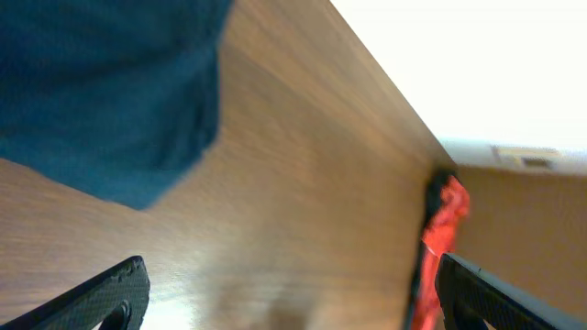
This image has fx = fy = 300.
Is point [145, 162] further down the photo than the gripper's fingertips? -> No.
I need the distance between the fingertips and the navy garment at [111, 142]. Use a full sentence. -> Distance from the claw tips to the navy garment at [111, 142] is estimated at 7.6 inches.
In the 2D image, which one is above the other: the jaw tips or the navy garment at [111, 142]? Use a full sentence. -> The navy garment at [111, 142] appears above the jaw tips in the 2D image.
